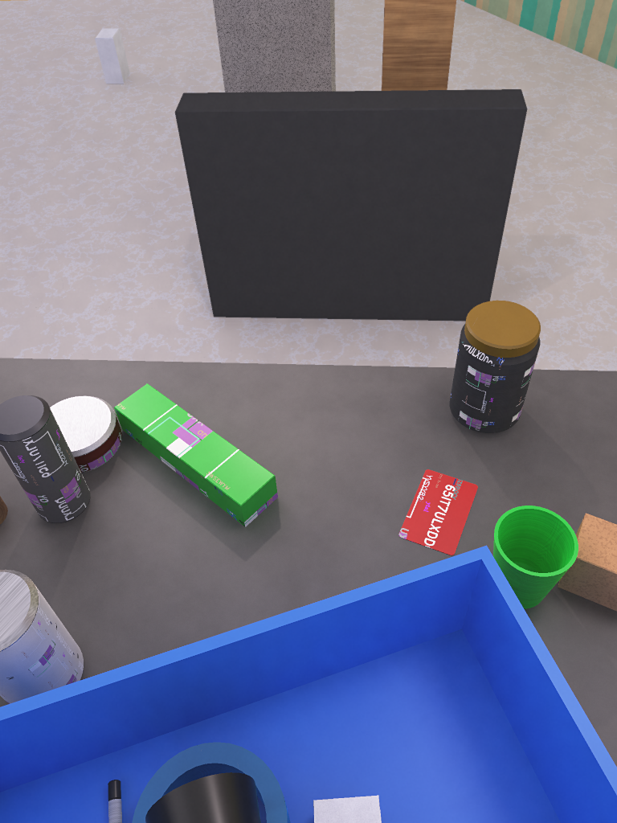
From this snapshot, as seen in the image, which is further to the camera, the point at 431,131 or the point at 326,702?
the point at 431,131

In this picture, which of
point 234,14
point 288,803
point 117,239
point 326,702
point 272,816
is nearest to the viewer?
point 272,816

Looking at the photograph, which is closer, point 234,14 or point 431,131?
point 431,131

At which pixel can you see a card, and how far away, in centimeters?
[439,512], 66.5 centimeters

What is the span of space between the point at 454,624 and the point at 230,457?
25.8 centimetres

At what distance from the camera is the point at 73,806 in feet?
1.66

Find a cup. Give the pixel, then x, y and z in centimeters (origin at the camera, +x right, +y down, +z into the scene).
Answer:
(533, 550), at (19.8, 12.2, 60.6)

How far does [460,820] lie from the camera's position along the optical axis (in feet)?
1.61

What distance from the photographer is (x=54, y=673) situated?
0.53 meters

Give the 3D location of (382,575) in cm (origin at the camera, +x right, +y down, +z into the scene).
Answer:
(6.7, 14.9, 62.4)

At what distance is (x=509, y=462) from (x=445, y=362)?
54.55 inches

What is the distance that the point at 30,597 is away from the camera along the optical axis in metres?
0.49

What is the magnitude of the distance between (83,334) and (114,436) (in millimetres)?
1607

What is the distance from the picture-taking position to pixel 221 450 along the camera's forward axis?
0.68m

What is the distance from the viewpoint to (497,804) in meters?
0.50

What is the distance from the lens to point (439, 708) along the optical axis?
54.2 cm

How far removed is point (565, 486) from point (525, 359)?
13.6 centimetres

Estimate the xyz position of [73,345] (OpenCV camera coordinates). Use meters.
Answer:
(-0.743, -0.210, 2.183)

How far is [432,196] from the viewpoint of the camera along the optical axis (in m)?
1.86
